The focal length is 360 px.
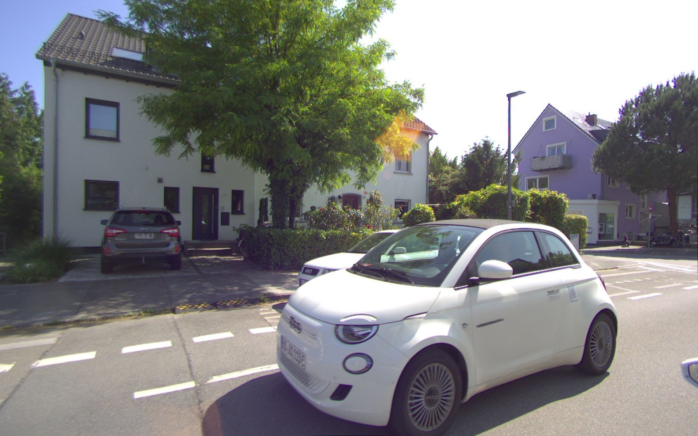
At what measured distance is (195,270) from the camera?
8658 millimetres

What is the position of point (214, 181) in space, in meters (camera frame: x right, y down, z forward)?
(-5.85, -1.63, 15.29)

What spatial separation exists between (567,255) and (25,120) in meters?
38.9

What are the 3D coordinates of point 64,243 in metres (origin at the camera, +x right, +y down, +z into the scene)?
(-7.99, 0.61, 9.96)

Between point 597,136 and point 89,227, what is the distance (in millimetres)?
37577

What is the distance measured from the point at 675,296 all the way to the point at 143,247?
11888 mm

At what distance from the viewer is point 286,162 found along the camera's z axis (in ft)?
36.7

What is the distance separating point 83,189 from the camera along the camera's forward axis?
13009 mm

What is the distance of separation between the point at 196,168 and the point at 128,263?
6.40 m

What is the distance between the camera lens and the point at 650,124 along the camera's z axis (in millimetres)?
25181

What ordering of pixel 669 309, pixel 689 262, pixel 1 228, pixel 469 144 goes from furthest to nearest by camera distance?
1. pixel 469 144
2. pixel 689 262
3. pixel 1 228
4. pixel 669 309

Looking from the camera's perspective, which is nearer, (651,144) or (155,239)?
(155,239)

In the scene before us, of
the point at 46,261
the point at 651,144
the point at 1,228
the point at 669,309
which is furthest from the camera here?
the point at 651,144

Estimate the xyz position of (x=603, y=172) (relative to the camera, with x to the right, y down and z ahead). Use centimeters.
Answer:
(2247, -417, 3197)

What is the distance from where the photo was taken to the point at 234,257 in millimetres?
10959

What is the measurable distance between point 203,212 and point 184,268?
673cm

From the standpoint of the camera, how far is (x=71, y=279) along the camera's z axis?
24.0 ft

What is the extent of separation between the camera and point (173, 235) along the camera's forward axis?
31.0ft

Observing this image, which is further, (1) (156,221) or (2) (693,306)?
(1) (156,221)

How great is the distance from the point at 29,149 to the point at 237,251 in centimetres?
2795

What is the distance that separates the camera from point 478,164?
2001 centimetres

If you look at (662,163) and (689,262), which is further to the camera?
(662,163)

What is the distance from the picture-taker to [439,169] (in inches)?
883
